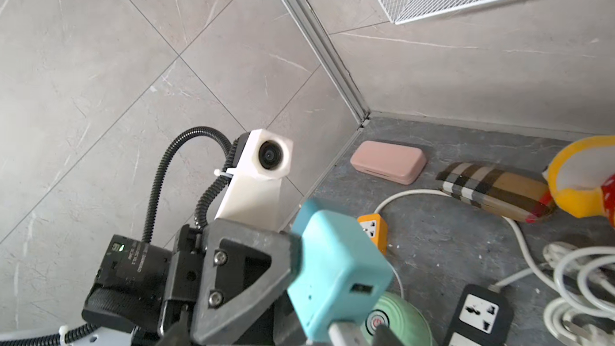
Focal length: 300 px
**Question:** Trimming the image upward from its lower edge, which of the white USB plug at (349, 344) or the teal plug adapter at (338, 272) is the last to be trimmed off?
**Answer:** the teal plug adapter

**Question:** Rejecting the object shown lower in the frame, which of the teal plug adapter at (338, 272) or the white USB plug at (349, 344) would be chosen?
**Answer:** the teal plug adapter

